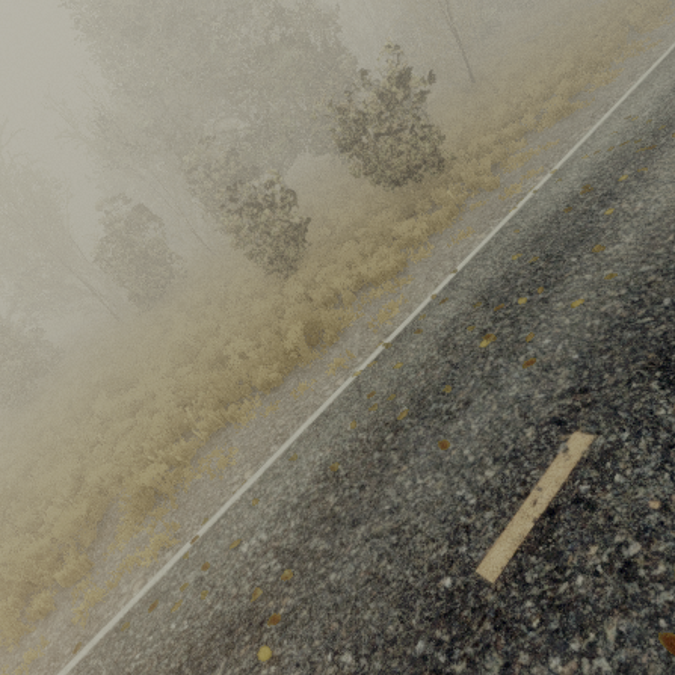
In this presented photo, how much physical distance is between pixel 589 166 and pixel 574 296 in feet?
13.0

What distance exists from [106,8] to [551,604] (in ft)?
75.6

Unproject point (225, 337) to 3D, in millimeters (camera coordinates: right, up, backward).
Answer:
(-2968, 36, -12566)

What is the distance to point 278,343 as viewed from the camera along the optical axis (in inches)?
359

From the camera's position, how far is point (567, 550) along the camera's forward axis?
3.72 metres

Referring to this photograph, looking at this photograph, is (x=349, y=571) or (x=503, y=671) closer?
(x=503, y=671)

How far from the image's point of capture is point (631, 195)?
22.9ft

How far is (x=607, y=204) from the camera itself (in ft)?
23.5

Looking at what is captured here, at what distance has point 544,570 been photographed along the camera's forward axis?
370cm

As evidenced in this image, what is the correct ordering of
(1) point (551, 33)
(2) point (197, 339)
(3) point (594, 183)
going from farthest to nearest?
1. (1) point (551, 33)
2. (2) point (197, 339)
3. (3) point (594, 183)

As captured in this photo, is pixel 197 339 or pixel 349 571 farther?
pixel 197 339

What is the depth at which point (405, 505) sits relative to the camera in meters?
4.84

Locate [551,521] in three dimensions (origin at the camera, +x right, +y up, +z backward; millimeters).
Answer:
(1627, -1393, -3943)

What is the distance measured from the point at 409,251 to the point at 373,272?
1.22m

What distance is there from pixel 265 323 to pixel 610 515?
8.55 meters

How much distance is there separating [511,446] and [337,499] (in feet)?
6.33

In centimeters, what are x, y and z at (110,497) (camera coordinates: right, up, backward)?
(-431, -300, -912)

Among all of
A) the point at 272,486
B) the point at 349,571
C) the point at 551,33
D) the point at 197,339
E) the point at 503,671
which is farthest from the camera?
the point at 551,33

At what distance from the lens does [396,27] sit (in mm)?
31190

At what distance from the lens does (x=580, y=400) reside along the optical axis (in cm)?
468

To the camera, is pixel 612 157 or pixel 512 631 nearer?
pixel 512 631

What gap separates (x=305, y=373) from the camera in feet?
28.8

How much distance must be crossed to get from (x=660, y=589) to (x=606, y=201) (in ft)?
18.7
